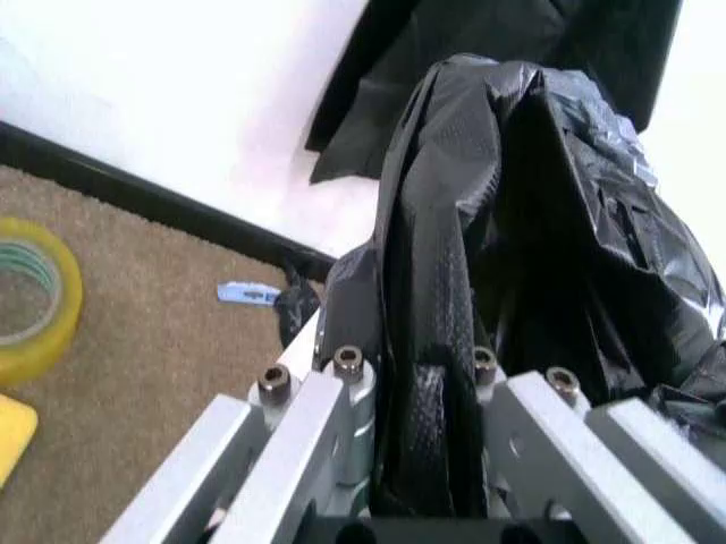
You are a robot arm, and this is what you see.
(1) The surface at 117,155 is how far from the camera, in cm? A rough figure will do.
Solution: It's about 44 centimeters away.
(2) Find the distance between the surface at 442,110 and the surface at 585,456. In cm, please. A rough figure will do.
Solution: Around 10 centimeters.
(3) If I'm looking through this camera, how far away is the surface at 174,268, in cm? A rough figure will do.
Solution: That's 51 centimeters.
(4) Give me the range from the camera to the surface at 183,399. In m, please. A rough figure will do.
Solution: It's roughly 0.46 meters from the lens.
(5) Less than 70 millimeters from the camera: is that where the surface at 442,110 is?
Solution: no
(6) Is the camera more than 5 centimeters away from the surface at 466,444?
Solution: yes
